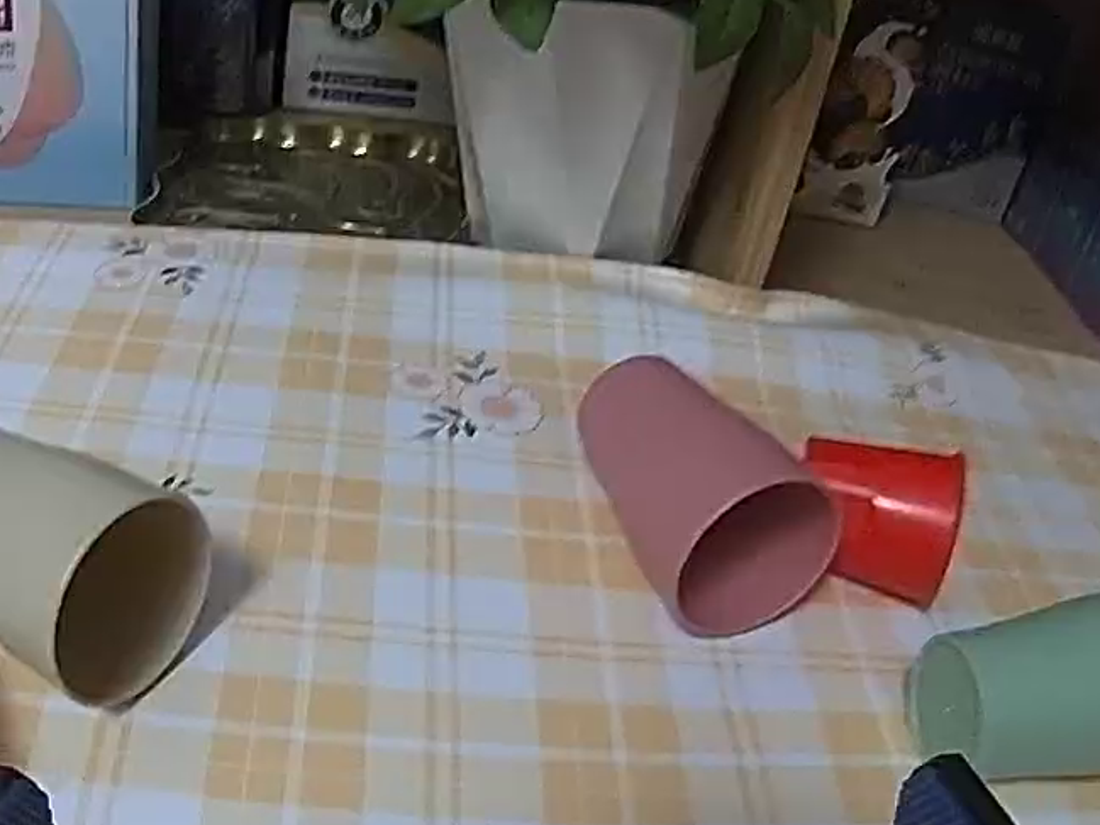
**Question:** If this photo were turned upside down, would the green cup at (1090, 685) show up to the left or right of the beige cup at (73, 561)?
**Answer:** Left

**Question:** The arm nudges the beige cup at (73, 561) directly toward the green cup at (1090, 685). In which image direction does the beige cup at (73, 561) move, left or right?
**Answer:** Right

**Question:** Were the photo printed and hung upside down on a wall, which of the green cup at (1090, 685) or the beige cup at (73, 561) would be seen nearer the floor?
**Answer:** The beige cup

